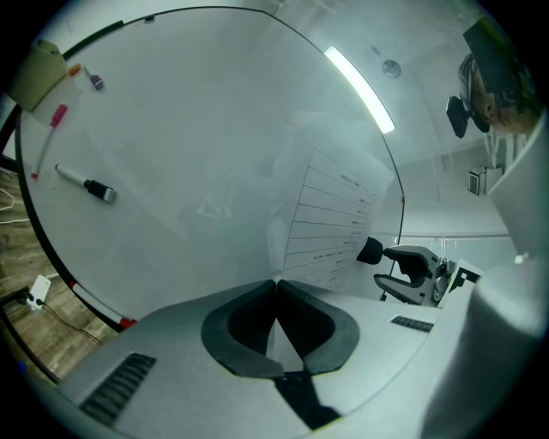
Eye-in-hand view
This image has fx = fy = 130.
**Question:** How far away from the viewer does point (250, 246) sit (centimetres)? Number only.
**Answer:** 15

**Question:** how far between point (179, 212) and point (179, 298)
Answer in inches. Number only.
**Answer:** 4

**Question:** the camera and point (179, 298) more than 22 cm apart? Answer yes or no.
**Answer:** No

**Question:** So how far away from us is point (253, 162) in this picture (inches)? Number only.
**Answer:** 6

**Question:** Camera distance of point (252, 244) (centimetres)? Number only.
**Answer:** 15

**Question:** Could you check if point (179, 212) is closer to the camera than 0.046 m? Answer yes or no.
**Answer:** No

